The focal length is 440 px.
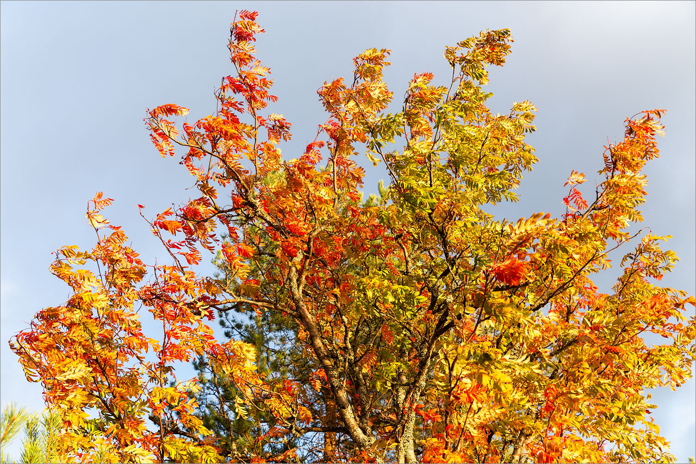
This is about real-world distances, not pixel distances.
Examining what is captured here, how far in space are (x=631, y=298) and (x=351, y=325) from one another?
181 inches

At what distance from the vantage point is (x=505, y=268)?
3627mm

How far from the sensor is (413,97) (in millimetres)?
6117

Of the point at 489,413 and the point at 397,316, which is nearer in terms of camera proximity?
the point at 489,413

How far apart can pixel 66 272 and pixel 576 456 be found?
5.98m

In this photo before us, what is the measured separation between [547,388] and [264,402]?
13.4ft

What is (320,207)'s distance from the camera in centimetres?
673

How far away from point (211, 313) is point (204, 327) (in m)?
0.70

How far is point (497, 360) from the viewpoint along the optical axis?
12.5 ft

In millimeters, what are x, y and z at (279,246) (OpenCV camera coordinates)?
(-1243, 265, 7953)

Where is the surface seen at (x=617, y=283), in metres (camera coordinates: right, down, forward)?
(4.12, 0.79, 6.71)

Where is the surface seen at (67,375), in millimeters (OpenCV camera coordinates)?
(-2721, 1388, 4273)

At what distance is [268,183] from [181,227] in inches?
178

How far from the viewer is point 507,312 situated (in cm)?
384

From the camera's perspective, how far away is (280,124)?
22.2ft

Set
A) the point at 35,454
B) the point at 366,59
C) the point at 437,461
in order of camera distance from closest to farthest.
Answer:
the point at 35,454 < the point at 437,461 < the point at 366,59

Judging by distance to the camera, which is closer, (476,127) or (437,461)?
(437,461)

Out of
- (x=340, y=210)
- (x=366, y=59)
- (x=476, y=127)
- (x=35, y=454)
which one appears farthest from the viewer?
(x=340, y=210)

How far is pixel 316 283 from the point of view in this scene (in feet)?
28.5

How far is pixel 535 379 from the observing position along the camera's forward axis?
456 cm

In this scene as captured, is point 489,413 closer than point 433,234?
Yes

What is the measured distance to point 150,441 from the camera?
200 inches

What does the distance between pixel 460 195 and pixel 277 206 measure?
8.89ft
